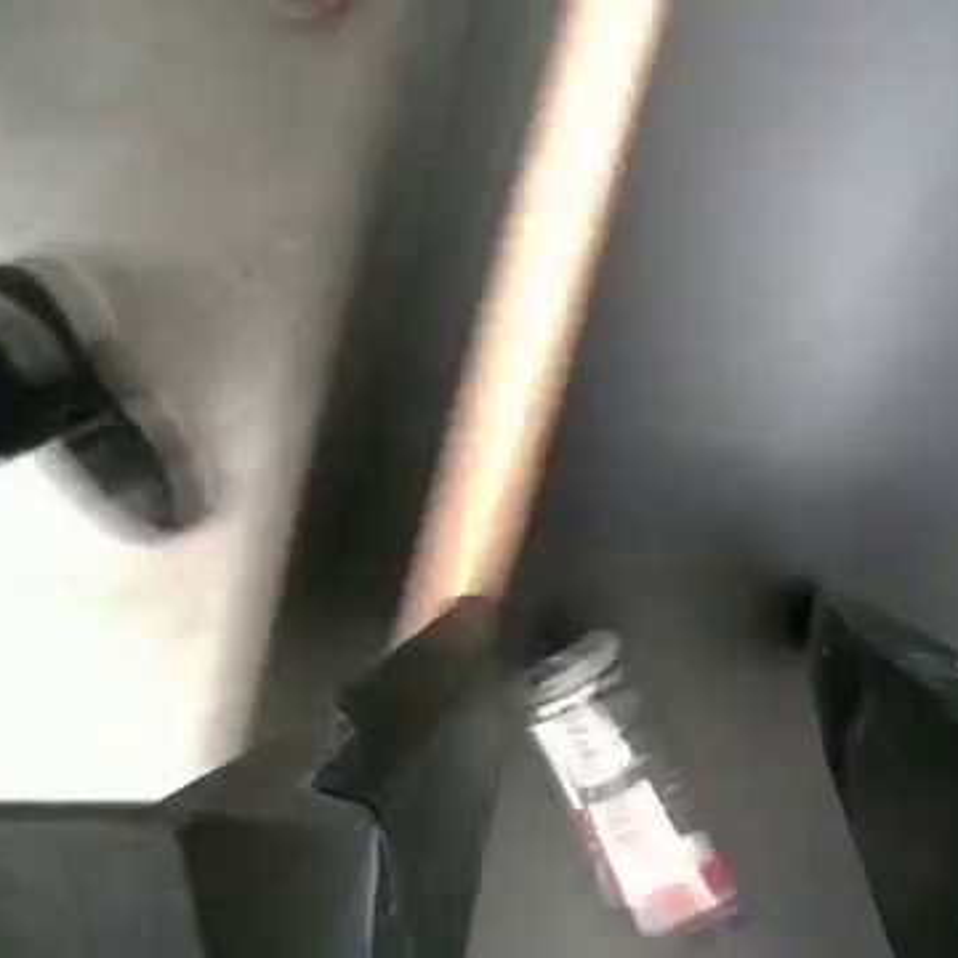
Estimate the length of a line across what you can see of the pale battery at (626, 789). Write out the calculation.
Physical size ≈ 1.4 cm
Opposite edges: (572, 815), (666, 771)
Size in pixels = sqrt((666 - 572)^2 + (815 - 771)^2) = 104 px
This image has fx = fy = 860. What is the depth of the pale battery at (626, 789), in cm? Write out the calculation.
Depth = focal length * physical size / size in pixels = 860 * 1.4 / 104 = 11.6 cm
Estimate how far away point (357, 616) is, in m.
0.117
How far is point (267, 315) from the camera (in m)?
0.682
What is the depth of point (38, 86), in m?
0.630
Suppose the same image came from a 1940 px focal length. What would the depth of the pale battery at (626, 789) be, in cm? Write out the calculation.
Depth = focal length * physical size / size in pixels = 1940 * 1.4 / 104 = 26.1 cm
